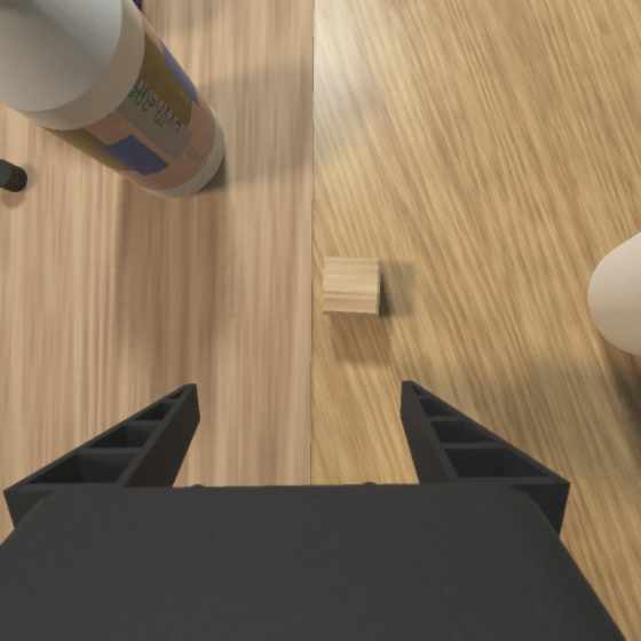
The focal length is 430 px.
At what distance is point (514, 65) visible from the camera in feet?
0.79

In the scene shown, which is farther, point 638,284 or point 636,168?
point 636,168

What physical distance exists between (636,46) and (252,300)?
0.821 feet

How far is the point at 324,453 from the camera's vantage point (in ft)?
0.81

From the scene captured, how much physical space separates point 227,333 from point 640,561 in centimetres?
25.2

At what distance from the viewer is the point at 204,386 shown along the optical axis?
25.7 centimetres

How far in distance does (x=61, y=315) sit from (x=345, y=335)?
0.18m

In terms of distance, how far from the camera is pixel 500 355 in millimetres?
237

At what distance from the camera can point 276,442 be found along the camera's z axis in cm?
25.1

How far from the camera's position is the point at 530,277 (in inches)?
9.30

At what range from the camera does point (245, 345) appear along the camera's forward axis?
25.5cm

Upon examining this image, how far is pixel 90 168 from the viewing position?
271 millimetres

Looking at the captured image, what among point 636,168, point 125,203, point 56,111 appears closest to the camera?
point 56,111

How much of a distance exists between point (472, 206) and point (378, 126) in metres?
0.07

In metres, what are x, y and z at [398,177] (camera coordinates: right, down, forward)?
(0.045, -0.081, 0.247)

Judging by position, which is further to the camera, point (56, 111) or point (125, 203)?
point (125, 203)

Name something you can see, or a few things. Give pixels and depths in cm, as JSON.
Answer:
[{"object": "block", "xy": [351, 286], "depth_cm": 22.0}, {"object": "cap", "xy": [12, 176], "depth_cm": 26.5}, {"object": "bottle", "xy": [109, 90], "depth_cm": 16.3}]

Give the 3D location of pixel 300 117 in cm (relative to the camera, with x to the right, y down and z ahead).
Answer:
(-1.2, -11.9, 25.4)
